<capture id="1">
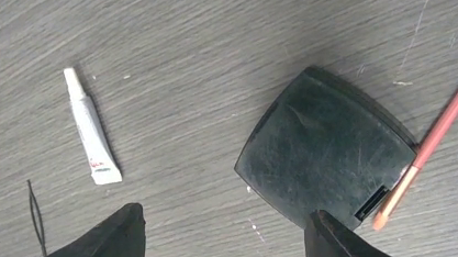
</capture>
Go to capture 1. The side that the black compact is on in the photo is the right.
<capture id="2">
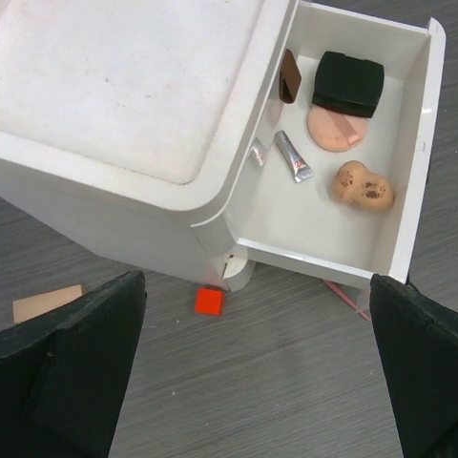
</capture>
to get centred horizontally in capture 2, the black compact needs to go left.
